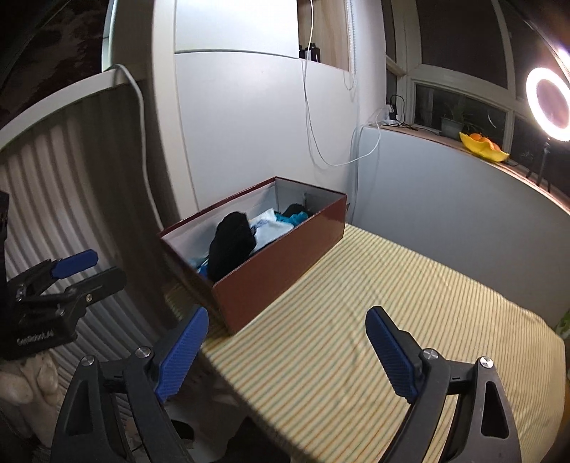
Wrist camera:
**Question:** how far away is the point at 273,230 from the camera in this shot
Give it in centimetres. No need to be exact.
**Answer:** 32

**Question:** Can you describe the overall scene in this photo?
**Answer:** A table with a striped, pale yellow surface stands in a room near a window, with an open reddish-brown box of crumpled, cloth-like items at its far left. White panels and hanging cables are behind it, and a yellow bowl and a glowing ring light are on the right. Black robot grippers with blue pads reach in from the lower edge and the left side.

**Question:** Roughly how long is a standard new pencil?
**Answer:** A standard new pencil is about 19 centimetres long.

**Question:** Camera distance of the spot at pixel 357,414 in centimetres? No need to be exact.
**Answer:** 19

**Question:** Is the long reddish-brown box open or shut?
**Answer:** Open

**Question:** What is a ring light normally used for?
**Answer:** Giving even lighting for photos or videos

